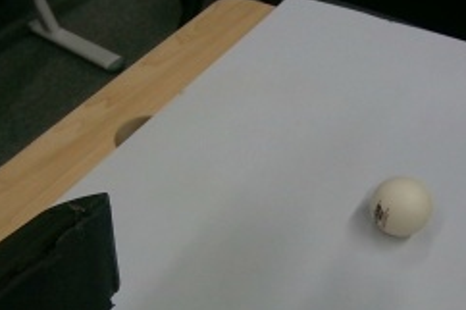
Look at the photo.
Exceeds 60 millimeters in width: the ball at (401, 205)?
No.
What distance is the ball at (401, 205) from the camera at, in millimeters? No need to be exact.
265
